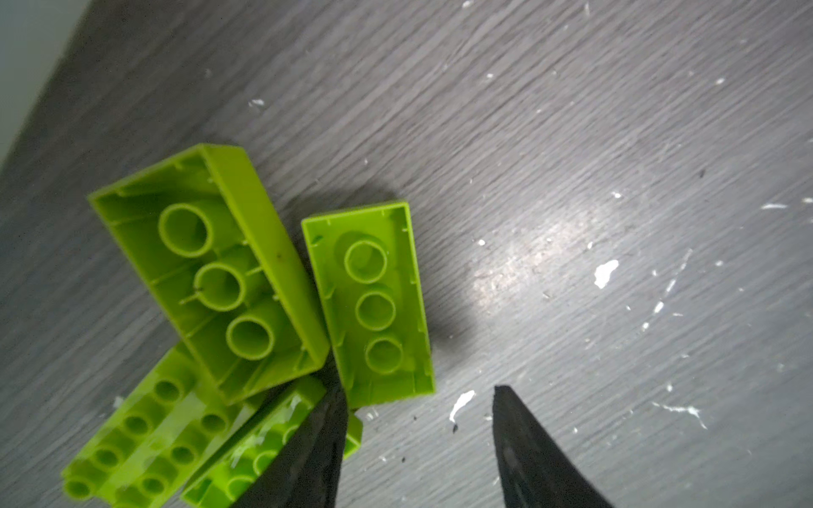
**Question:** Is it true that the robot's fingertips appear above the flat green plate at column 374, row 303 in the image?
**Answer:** no

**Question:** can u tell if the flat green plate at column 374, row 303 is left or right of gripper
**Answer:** left

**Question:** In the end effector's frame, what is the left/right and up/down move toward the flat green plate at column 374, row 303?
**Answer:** left: 1.3 cm / up: 2.9 cm

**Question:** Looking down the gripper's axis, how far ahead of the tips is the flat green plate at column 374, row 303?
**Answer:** 1.5 cm

